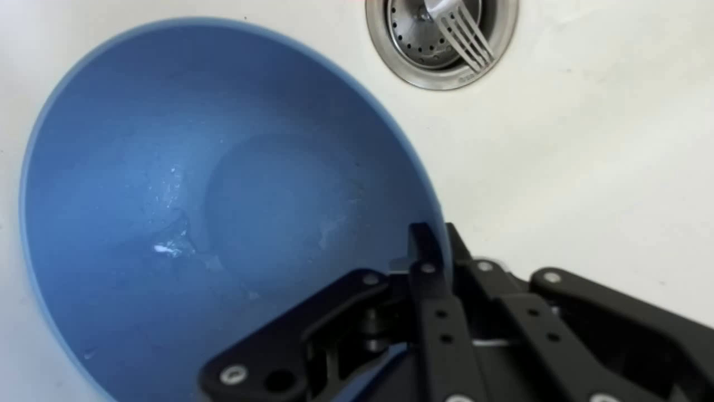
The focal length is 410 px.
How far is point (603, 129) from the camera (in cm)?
33.2
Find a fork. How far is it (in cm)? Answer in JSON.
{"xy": [462, 36], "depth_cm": 30.5}
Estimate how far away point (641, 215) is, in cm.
34.9
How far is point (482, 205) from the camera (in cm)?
33.4
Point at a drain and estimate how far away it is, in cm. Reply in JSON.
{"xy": [390, 44], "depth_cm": 30.0}
